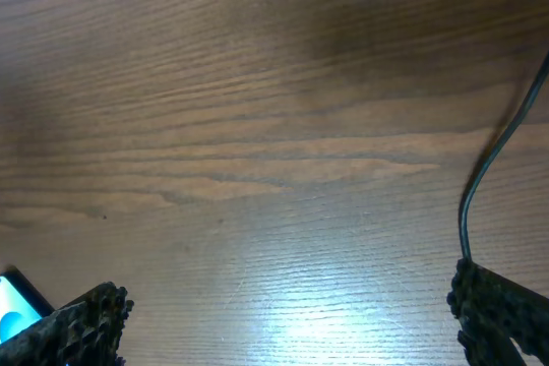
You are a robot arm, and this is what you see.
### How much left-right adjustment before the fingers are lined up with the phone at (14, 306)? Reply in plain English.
Close to 24.2 cm left.

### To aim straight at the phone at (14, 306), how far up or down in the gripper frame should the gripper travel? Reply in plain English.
16.0 cm down.

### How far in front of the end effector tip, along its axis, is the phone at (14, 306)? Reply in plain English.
15.4 cm ahead.

